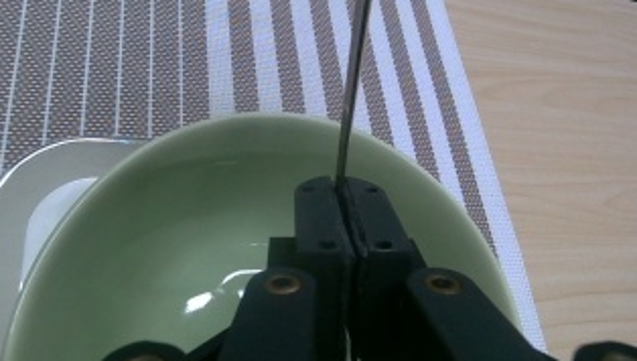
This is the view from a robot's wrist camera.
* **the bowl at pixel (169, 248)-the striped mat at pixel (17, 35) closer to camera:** The bowl
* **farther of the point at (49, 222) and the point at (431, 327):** The point at (49, 222)
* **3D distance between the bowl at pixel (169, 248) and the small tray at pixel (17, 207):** 5.9 centimeters
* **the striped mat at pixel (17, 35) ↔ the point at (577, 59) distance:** 33.2 centimeters
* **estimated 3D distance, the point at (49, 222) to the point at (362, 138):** 11.3 centimeters
